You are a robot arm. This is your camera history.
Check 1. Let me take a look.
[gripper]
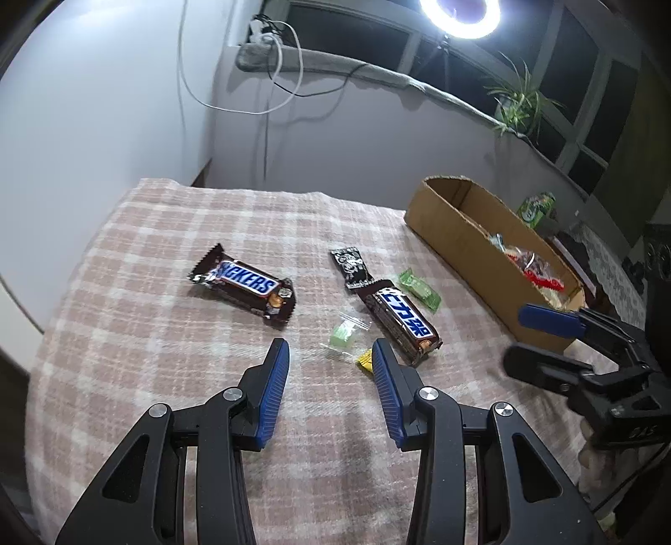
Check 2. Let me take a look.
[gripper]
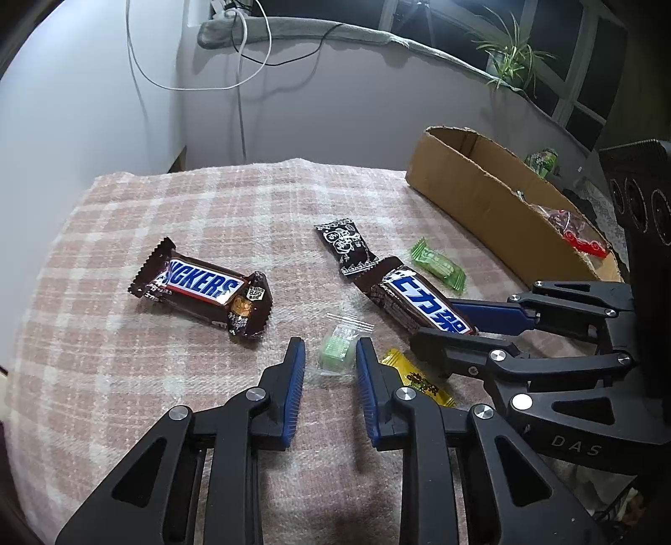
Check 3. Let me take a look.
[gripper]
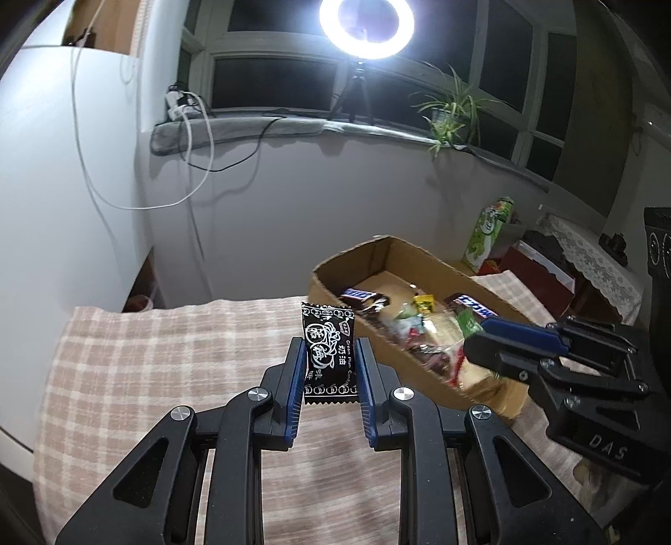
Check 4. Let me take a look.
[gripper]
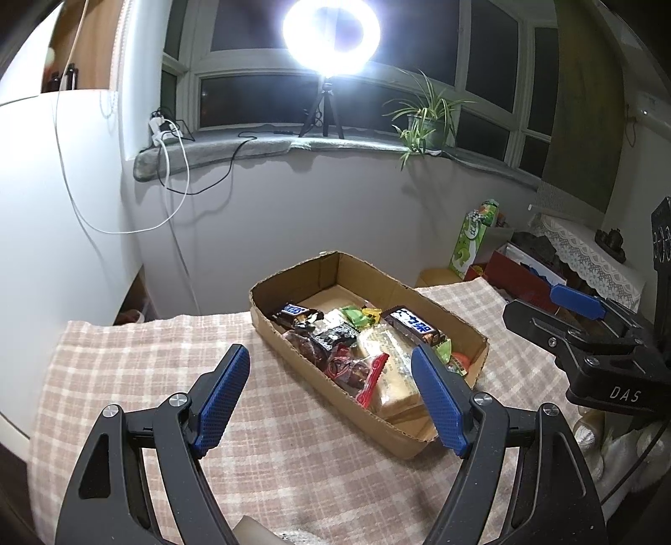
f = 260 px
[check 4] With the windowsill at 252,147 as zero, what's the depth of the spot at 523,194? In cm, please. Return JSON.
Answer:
{"result_cm": 30.8}
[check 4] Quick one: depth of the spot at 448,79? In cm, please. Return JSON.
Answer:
{"result_cm": 115.9}
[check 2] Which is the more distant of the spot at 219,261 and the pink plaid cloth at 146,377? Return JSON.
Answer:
{"result": "spot at 219,261"}
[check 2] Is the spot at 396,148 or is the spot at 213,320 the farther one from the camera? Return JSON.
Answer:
{"result": "spot at 396,148"}
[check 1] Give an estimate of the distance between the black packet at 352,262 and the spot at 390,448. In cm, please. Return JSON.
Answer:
{"result_cm": 15.4}
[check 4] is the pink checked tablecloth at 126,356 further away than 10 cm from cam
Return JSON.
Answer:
{"result": true}
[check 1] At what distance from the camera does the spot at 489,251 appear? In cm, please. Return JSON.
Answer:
{"result_cm": 22.2}
